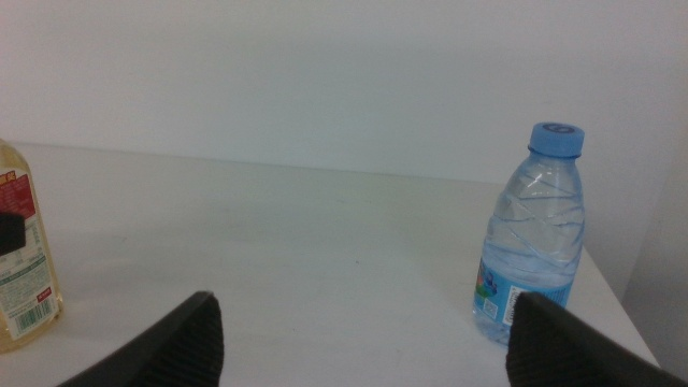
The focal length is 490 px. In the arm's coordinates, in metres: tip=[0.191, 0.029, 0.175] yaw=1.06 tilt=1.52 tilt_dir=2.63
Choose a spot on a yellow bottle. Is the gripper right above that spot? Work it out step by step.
Yellow bottle: pixel (22, 258)
Going straight down, the gripper lands: below the image
Offset right in the image ≈ -0.217 m
Offset up in the image ≈ 0.185 m
Image right, in the arm's axes = (cos(yaw), sin(yaw)) = (cos(1.06), sin(1.06)) = (0.489, 0.872)
Image up, in the arm's axes = (-sin(yaw), cos(yaw)) = (-0.872, 0.489)
Move = offset right × image right + offset up × image up = -0.217 × (0.489, 0.872) + 0.185 × (-0.872, 0.489) = (-0.267, -0.099) m
New position = tip + move = (0.191, 0.029) + (-0.267, -0.099) = (-0.076, -0.070) m
Distance to move = √((-0.267)² + (-0.099)²) = 0.285 m
Lined up (within 0.02 m)? 0.285 ≥ 0.02, so no
